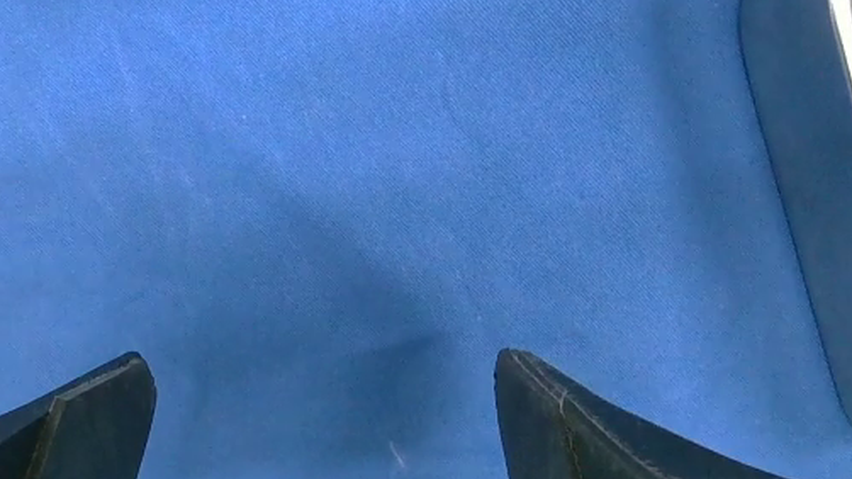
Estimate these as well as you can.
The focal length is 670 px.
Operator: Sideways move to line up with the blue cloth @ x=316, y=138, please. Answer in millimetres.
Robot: Left by 2 mm.
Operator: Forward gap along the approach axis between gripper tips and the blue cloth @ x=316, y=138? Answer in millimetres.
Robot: 54 mm.
